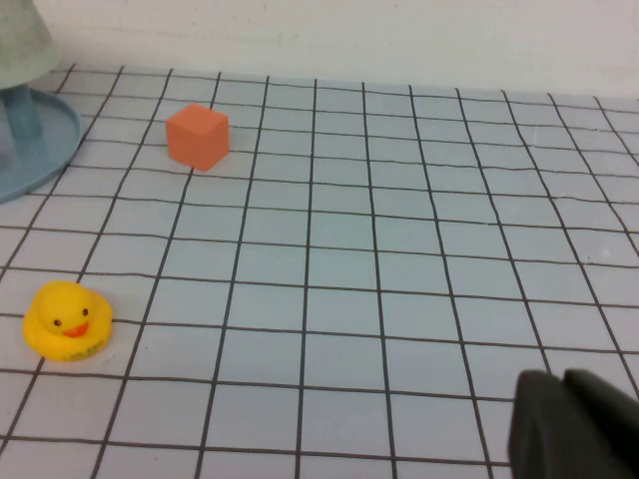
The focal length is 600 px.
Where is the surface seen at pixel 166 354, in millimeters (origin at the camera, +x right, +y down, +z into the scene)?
(-85, 63, 352)

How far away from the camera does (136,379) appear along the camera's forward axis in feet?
1.110

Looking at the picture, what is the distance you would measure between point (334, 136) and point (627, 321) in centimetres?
27.6

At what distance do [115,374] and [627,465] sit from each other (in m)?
0.302

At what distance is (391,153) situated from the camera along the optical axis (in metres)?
0.527

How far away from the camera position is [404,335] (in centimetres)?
37.5

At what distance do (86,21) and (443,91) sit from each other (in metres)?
0.352

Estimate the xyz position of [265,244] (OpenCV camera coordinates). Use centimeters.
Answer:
(-3.3, -0.1, 42.8)

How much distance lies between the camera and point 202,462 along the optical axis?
0.305 meters

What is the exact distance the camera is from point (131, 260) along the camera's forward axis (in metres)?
0.407

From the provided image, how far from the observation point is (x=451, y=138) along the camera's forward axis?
55.1cm

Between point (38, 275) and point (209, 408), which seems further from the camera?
point (38, 275)

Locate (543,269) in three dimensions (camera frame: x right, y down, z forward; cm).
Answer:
(16.4, 1.6, 43.0)

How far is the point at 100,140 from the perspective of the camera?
506 millimetres

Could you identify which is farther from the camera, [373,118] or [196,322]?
[373,118]

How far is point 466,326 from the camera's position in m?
0.384

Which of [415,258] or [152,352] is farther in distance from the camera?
[415,258]

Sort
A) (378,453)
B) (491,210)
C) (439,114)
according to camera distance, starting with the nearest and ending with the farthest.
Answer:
1. (378,453)
2. (491,210)
3. (439,114)

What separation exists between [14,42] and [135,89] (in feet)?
0.473

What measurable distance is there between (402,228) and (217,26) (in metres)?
0.277

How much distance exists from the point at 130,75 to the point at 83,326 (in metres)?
0.340

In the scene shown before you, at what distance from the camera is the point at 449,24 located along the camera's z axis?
0.570 meters

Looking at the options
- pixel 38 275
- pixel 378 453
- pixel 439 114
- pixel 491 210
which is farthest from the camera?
pixel 439 114
